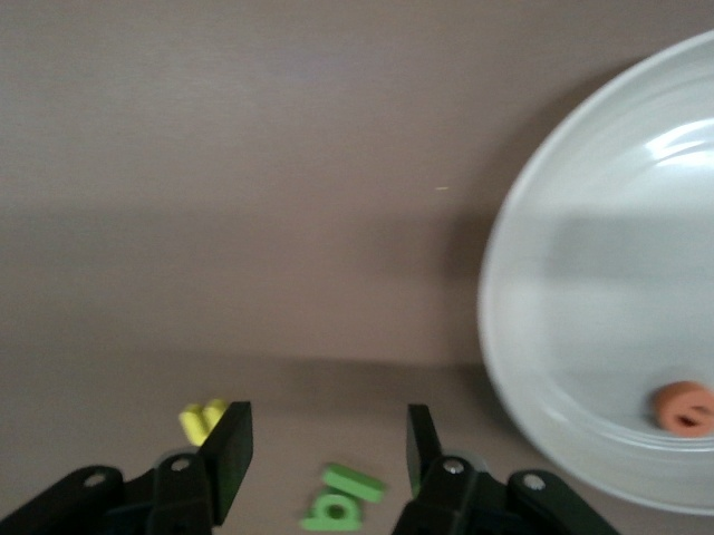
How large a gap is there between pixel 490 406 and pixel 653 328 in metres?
0.08

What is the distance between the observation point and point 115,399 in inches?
9.37

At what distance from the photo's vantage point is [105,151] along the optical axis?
204 millimetres

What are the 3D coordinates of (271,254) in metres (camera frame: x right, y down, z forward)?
(-0.042, -0.007, 0.207)

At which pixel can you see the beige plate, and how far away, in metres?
[536,333], 0.197 metres

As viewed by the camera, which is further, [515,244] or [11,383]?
[11,383]

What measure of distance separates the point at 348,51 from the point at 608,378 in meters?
0.19

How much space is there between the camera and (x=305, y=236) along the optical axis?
0.668 feet

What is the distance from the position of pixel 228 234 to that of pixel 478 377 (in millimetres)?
140

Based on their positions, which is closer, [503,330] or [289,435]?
[503,330]

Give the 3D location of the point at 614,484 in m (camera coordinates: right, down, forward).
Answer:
(0.114, 0.096, 0.191)

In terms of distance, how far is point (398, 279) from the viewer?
8.00 inches

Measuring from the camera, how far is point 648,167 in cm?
17.7

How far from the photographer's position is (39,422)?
24.8 cm

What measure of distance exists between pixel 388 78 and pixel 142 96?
113 millimetres

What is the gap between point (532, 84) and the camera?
6.96 inches

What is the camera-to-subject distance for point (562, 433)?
197 millimetres

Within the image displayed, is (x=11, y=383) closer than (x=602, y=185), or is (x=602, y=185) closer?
(x=602, y=185)
